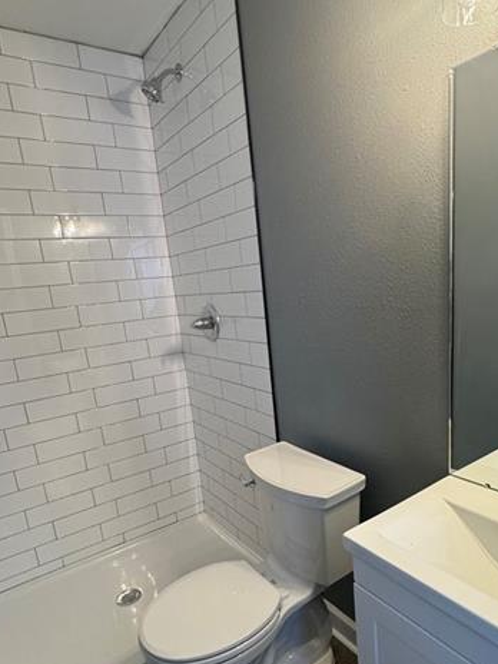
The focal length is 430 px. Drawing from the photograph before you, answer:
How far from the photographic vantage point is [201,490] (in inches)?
95.5

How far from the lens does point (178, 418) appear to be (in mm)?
2366

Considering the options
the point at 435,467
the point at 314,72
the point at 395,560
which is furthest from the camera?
the point at 314,72

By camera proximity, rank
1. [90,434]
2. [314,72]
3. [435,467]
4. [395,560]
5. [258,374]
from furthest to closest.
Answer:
[90,434] > [258,374] > [314,72] > [435,467] > [395,560]

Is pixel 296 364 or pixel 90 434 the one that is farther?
pixel 90 434

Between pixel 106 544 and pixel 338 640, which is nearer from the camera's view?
pixel 338 640

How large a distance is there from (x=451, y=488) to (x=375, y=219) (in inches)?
28.4

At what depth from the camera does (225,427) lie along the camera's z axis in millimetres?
2086

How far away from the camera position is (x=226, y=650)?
1.03 metres

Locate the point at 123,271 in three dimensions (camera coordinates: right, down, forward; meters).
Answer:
(-0.60, -0.27, 2.22)

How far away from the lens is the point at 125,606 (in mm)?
1851

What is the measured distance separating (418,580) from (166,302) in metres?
1.90

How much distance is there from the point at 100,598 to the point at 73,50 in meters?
2.43

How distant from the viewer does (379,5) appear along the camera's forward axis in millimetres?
1131

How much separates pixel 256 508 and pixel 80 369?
1070 millimetres

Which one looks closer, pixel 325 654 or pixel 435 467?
pixel 435 467

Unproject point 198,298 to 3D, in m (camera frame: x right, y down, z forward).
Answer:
(-0.23, -0.14, 2.11)

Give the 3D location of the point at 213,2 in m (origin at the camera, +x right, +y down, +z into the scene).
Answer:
(-0.11, -1.13, 1.69)

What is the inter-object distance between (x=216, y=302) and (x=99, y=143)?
0.91 meters

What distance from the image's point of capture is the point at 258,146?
159 centimetres

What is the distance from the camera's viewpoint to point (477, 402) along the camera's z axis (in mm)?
986

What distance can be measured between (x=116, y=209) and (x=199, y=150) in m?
0.54

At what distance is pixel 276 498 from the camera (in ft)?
4.33
